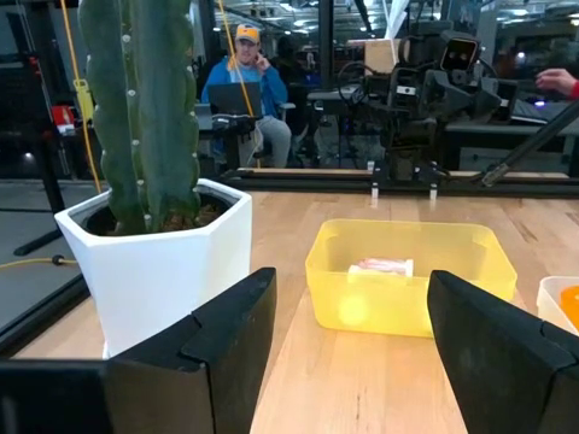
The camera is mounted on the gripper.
Give the straight-line distance between the yellow plastic bin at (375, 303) and the tool tip. Reply in plain English. The Euclidean distance from the gripper fingertips to the yellow plastic bin is 257 mm.
